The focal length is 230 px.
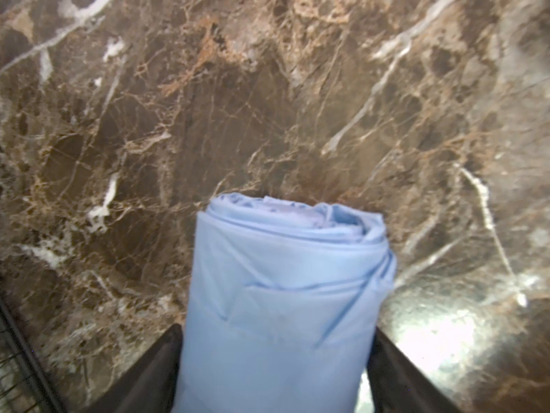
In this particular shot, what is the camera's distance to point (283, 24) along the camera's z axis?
89mm

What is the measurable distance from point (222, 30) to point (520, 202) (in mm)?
125

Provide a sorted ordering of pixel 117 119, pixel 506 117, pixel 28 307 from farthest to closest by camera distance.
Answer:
pixel 28 307
pixel 117 119
pixel 506 117

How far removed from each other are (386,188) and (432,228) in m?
0.02

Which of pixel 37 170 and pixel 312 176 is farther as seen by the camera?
pixel 37 170

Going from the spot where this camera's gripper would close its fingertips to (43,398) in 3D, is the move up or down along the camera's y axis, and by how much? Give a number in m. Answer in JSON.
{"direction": "down", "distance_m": 0.053}

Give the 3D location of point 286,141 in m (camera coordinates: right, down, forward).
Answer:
(0.004, -0.024, 0.093)

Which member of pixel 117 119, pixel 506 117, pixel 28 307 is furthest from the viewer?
pixel 28 307

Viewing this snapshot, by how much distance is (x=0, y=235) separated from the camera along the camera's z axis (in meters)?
0.13

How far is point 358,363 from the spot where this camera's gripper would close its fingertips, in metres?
0.04

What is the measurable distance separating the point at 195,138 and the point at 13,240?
0.400ft

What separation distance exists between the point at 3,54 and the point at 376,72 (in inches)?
7.14

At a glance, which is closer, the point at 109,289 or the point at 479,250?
the point at 479,250

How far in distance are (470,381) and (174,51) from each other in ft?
0.56

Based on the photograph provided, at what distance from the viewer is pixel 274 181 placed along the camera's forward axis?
0.10 m

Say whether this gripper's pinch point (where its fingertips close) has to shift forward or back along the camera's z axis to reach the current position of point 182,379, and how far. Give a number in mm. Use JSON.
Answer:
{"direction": "back", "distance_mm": 25}

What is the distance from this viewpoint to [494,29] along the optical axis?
0.08 meters

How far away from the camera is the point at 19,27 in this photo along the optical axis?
0.11 meters

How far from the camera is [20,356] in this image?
0.429ft

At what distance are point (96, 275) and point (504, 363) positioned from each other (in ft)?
0.59

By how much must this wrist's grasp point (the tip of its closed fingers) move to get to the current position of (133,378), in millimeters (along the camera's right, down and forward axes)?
(-40, -4, -29)

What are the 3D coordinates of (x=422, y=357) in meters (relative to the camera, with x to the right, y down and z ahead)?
(0.057, 0.055, 0.091)

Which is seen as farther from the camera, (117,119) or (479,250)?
(117,119)

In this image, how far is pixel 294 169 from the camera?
3.68 inches

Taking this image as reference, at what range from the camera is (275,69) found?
91mm

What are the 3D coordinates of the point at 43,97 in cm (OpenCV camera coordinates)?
(-11.6, -5.1, 11.3)

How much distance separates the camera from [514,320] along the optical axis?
0.08 m
